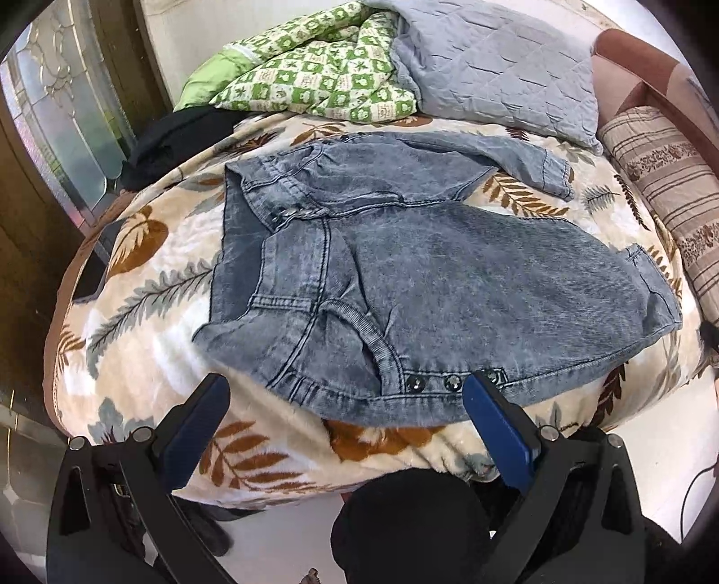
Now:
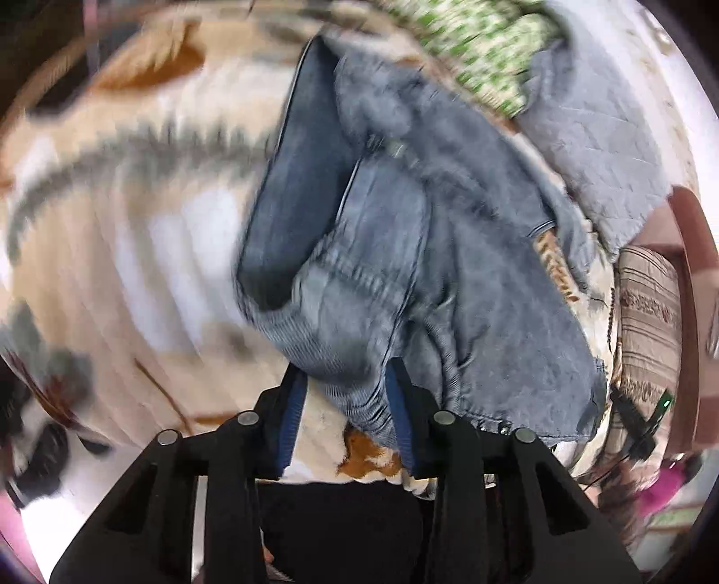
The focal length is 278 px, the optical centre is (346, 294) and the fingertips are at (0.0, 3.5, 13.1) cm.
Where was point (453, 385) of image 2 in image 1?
[378, 349]
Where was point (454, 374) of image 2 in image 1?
[376, 340]
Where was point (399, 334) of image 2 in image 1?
[318, 327]
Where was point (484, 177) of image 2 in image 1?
[387, 182]
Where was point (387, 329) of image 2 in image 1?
[299, 325]
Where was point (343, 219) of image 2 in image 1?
[263, 276]
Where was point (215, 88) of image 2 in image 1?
[180, 241]
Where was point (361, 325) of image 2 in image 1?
[276, 329]
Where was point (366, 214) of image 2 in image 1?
[277, 265]
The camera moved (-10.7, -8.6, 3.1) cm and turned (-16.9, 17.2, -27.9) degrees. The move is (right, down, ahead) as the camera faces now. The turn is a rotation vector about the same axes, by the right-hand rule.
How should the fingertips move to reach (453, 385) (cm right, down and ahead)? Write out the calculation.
Same point in image 1: (378, 349)
Lens distortion: small
With the camera's turn undone = (378, 349) rotated by (16.9, -17.2, 27.9) degrees = (287, 257)
Disparity in x = 287 - 453 = -166 px
Pixels from centre = 287 - 346 = -59 px
Depth = (focal length · move right - pixels from centre · move ahead) / disparity = (278 · (-10.7) - (-59) · 3.1) / (-166) = (-2974.6 - (-182.9)) / (-166) = -2791.7 / (-166) = 16.8 cm
Right of the camera ≈ 7.1 cm
Down from the camera ≈ 6.0 cm
From the fingertips = (right, down, depth) - fingertips = (7.1, 6.0, 16.8) - (0.0, 3.5, 13.1) = (7.1, 2.5, 3.7) cm
Between the fingers? no
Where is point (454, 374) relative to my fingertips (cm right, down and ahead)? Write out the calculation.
Same point in image 1: (376, 340)
Lens distortion: small
With the camera's turn undone = (376, 340) rotated by (16.9, -17.2, 27.9) degrees = (289, 248)
Disparity in x = 289 - 454 = -165 px
Pixels from centre = 289 - 346 = -57 px
Depth = (focal length · move right - pixels from centre · move ahead) / disparity = (278 · (-10.7) - (-57) · 3.1) / (-165) = (-2974.6 - (-176.7)) / (-165) = -2797.9 / (-165) = 17.0 cm
Right of the camera ≈ 7.2 cm
Down from the camera ≈ 5.3 cm
From the fingertips = (right, down, depth) - fingertips = (7.2, 5.3, 17.0) - (0.0, 3.5, 13.1) = (7.2, 1.8, 3.9) cm
Between the fingers? no
